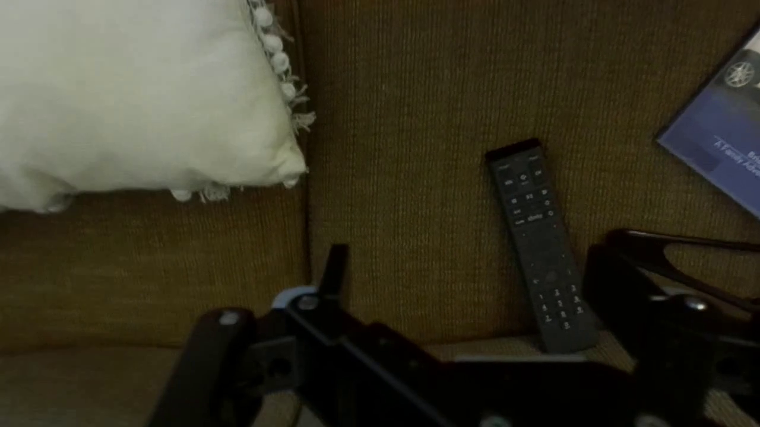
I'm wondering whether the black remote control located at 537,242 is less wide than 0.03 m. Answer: No.
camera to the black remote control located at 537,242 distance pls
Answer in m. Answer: 0.359 m.
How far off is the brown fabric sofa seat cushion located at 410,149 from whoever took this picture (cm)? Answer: 38.0 cm.
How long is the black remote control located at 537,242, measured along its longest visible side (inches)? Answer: 7.0 in.
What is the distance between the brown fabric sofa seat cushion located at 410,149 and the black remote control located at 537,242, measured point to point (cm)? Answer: 13.3 cm.
